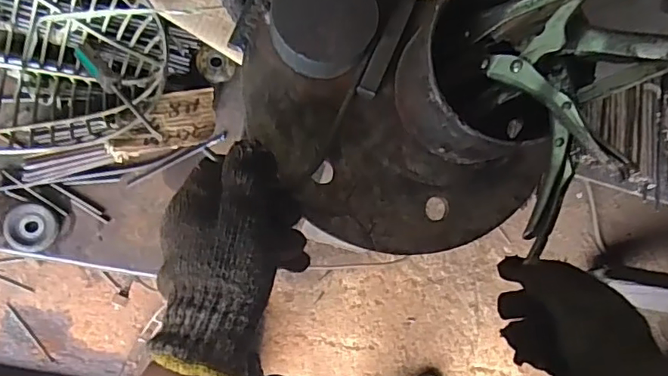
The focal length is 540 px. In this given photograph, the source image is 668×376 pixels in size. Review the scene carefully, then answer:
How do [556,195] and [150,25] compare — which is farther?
[150,25]

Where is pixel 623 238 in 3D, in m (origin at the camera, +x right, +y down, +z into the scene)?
(0.745, 0.131, 1.368)

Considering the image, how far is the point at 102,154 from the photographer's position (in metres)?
0.659

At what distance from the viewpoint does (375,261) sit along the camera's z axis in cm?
124.3

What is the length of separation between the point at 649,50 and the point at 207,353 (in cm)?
30.6

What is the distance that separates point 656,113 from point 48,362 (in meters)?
1.267

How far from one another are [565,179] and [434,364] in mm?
1008

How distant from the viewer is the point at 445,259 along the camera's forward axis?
1270 mm

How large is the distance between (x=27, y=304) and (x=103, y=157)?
2.085 ft

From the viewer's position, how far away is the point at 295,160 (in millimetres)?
388

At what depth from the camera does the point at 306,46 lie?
36.4 cm

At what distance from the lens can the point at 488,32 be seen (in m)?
0.363

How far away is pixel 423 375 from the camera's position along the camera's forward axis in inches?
48.32

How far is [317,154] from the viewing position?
0.390 metres

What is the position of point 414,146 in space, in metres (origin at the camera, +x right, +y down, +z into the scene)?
(0.060, -0.031, 0.404)

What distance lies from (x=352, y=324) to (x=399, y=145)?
89.0 centimetres

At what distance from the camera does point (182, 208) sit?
0.329 m

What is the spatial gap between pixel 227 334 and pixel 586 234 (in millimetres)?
1238

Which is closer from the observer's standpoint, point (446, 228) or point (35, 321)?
point (446, 228)

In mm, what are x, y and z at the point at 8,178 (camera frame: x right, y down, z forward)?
(-392, -10, 657)

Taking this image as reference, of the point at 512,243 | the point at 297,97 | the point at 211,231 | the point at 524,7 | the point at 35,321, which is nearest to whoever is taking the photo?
the point at 211,231

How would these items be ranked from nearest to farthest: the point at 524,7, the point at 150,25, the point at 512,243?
the point at 524,7, the point at 150,25, the point at 512,243
